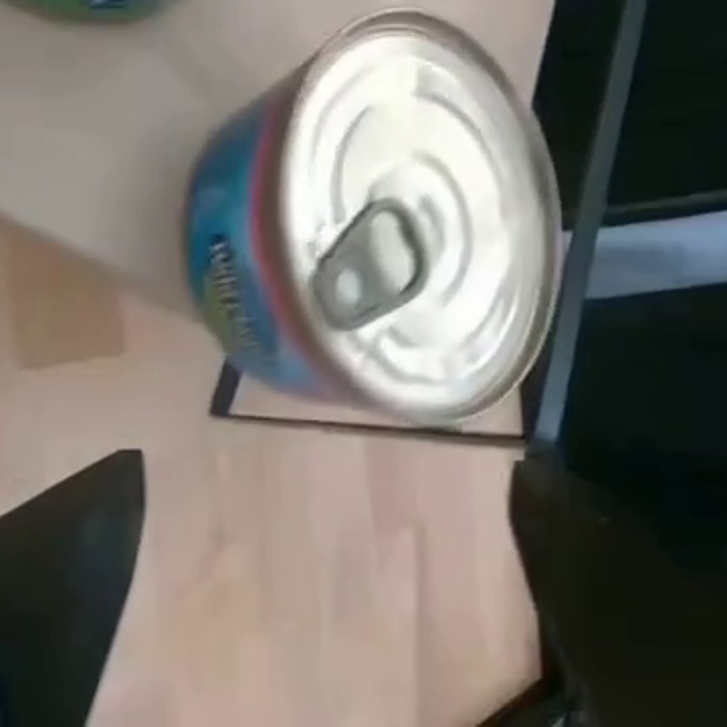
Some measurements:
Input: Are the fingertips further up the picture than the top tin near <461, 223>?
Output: no
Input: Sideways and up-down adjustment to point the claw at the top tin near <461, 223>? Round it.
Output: 3 centimeters right, 4 centimeters up
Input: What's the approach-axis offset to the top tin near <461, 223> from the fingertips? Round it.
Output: 4 centimeters
